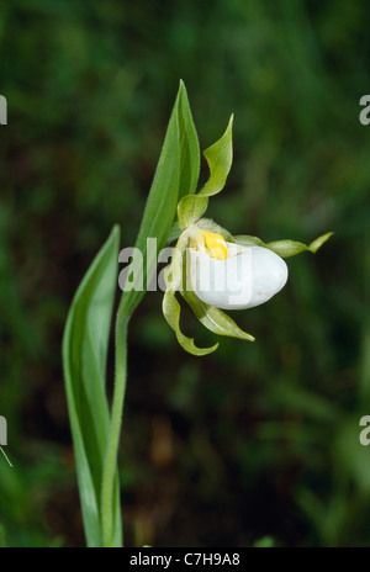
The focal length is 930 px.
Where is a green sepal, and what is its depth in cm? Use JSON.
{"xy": [284, 244], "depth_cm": 20.8}
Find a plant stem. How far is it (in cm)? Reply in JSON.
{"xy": [114, 432], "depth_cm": 19.7}
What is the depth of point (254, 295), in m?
0.195
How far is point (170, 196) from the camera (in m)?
0.184
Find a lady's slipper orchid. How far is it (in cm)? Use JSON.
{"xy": [222, 260], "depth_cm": 20.4}
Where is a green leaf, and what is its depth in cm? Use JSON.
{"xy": [90, 384], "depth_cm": 21.5}
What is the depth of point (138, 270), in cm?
18.9
